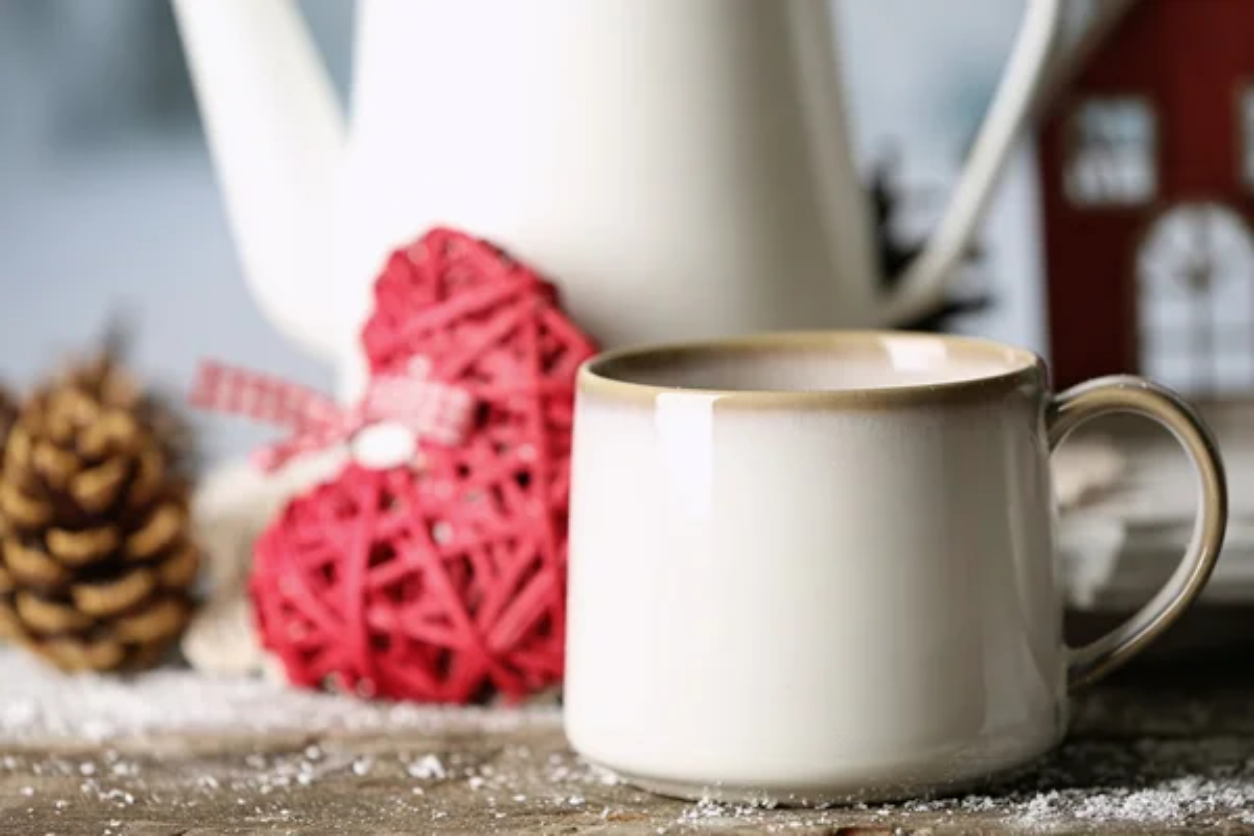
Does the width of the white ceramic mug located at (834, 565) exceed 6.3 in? No
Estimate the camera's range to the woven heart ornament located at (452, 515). 22.3 in
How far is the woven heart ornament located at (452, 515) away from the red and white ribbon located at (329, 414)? 2.2 in
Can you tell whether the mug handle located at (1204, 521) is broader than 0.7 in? Yes
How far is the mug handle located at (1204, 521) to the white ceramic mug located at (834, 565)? 2.9 in
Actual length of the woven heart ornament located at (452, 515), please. 3.6 in
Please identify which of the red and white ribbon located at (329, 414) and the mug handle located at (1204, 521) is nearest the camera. The mug handle
